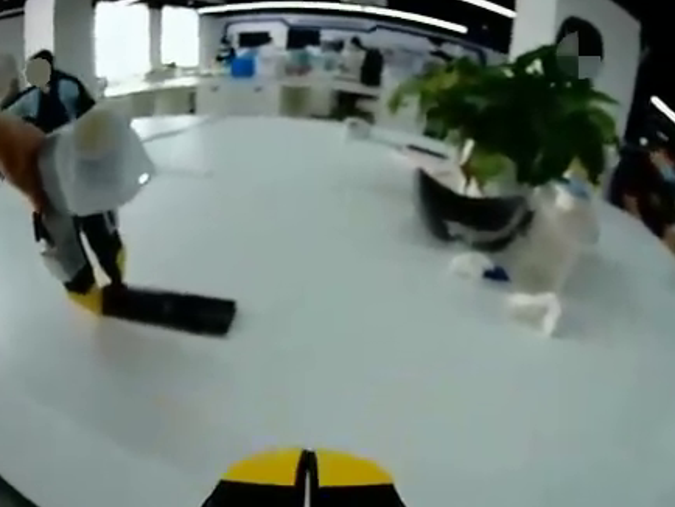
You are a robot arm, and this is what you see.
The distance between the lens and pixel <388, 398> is 235 millimetres.
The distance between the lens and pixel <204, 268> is 343 millimetres.
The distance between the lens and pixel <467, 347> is 290 millimetres.
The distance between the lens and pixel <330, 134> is 906 millimetres.
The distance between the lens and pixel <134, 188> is 187 millimetres.
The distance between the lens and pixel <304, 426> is 207 millimetres.
